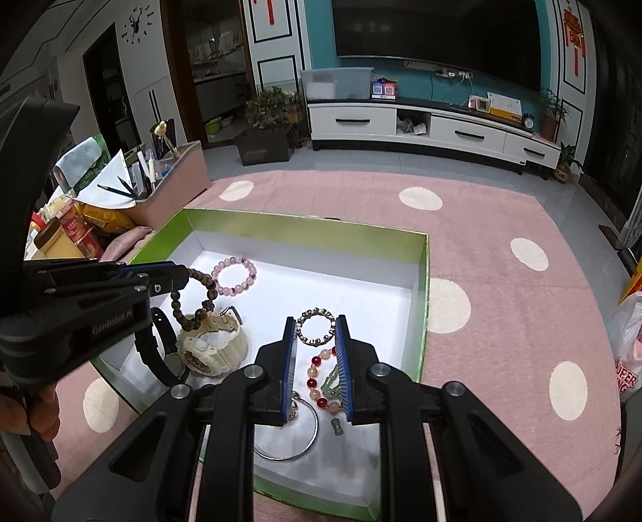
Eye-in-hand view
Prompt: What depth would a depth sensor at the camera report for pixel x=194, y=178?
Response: 43.0 centimeters.

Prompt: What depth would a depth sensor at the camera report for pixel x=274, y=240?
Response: 25.4 centimeters.

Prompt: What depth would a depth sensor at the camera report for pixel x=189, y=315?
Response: 22.1 centimeters.

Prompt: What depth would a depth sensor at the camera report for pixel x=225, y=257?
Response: 30.1 centimeters.

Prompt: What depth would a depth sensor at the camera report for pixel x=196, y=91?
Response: 213.0 centimeters.

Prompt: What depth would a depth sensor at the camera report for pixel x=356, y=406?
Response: 6.5 centimeters.

